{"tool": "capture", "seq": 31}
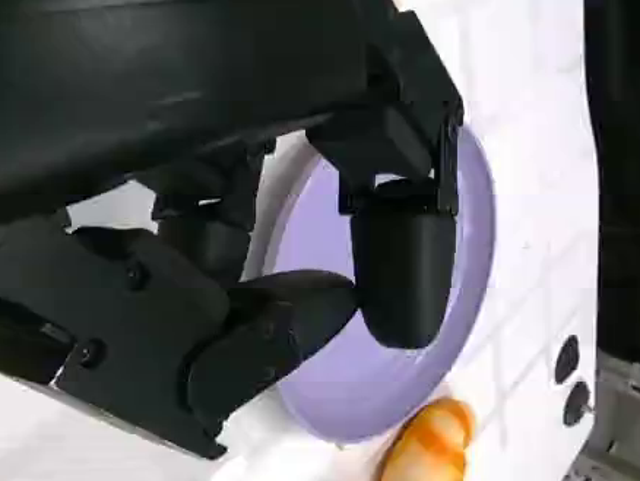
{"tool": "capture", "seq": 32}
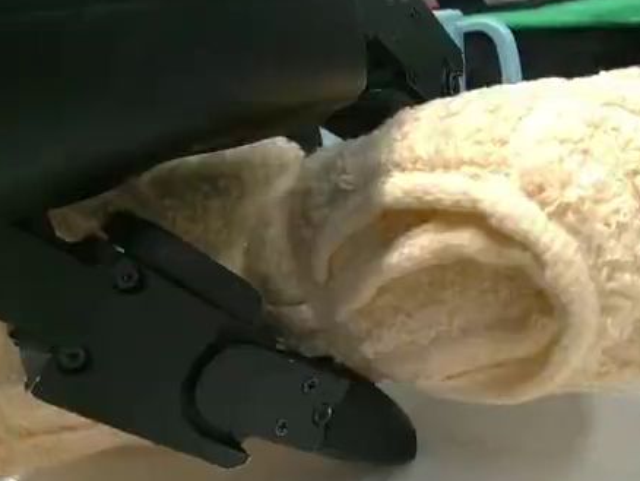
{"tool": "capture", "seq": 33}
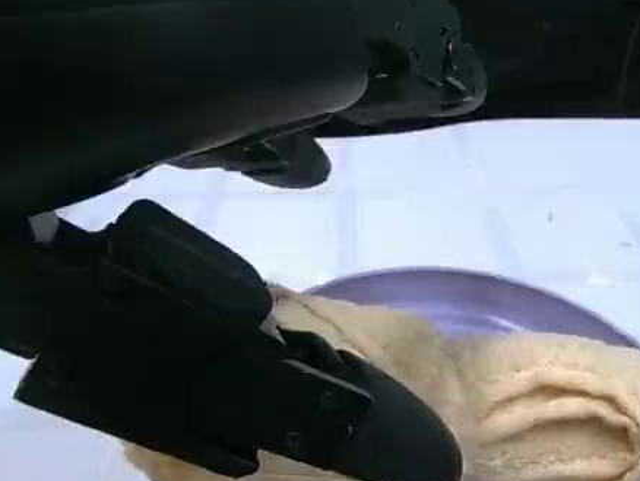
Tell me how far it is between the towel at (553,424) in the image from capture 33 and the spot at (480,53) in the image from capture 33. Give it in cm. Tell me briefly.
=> approx 67.0 centimeters
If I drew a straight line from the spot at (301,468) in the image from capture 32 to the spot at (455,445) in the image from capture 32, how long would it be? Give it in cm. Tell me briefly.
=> Looks like 3.5 centimeters.
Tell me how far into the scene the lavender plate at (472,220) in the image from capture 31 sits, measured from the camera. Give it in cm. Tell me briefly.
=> Roughly 38.2 centimeters from the viewpoint.
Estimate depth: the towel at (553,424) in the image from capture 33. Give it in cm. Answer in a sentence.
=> That's 15.9 centimeters.
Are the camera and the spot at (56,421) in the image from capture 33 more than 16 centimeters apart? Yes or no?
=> yes
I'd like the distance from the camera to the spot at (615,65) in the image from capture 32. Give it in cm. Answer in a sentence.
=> Its depth is about 66.4 centimeters.
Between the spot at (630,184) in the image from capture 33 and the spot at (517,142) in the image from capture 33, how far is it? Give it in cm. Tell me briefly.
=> approx 9.3 centimeters
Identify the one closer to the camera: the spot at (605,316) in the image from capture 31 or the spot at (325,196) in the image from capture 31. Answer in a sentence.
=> The spot at (325,196) in the image from capture 31 sits closer.
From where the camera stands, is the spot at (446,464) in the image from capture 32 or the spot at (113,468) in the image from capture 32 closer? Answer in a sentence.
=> The spot at (446,464) in the image from capture 32 is closer to the camera.
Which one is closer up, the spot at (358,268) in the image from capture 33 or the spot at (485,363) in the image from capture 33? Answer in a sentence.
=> Pretty sure it's the spot at (485,363) in the image from capture 33.
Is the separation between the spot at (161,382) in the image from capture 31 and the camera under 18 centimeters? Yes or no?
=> yes
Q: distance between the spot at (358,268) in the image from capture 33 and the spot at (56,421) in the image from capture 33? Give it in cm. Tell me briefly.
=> About 16.1 centimeters.
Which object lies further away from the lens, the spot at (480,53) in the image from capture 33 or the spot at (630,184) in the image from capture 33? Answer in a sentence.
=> The spot at (480,53) in the image from capture 33 sits farther back.
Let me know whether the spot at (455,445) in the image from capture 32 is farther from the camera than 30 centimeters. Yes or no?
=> no
